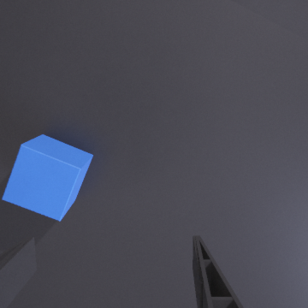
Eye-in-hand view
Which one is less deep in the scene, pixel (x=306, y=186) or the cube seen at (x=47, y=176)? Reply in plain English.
Should be the cube seen at (x=47, y=176).
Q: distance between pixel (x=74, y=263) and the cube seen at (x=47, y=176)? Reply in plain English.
Roughly 95 millimeters in a straight line.
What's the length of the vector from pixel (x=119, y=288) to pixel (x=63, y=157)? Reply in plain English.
approx 128 millimeters
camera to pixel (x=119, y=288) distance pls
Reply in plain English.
I'd say 273 millimeters.
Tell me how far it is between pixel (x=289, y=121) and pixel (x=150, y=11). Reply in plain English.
About 129 millimeters.
